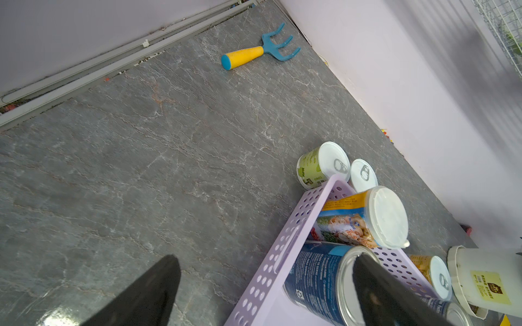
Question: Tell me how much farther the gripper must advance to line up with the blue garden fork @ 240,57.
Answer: about 33.0 centimeters

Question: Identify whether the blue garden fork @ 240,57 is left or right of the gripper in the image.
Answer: left

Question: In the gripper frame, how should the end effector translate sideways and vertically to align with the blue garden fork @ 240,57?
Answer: left: 4.3 centimeters, up: 9.5 centimeters

